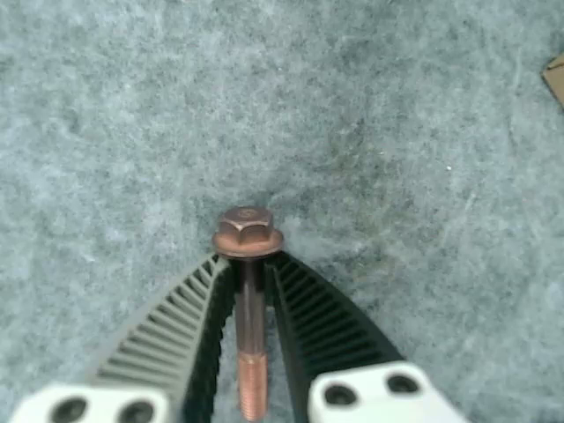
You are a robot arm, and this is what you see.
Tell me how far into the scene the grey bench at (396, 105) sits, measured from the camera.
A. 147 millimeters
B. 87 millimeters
A
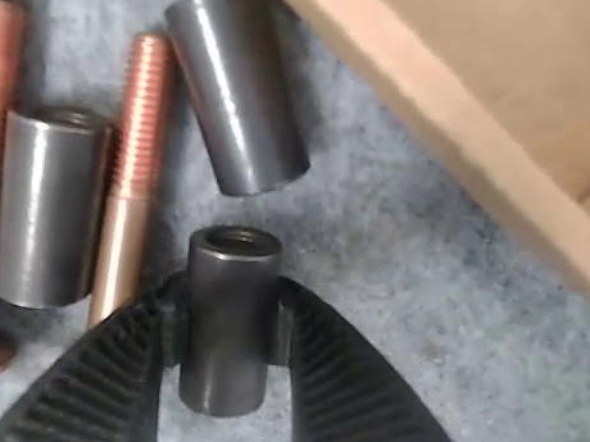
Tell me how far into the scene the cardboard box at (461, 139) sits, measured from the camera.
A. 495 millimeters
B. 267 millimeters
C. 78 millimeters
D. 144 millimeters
C
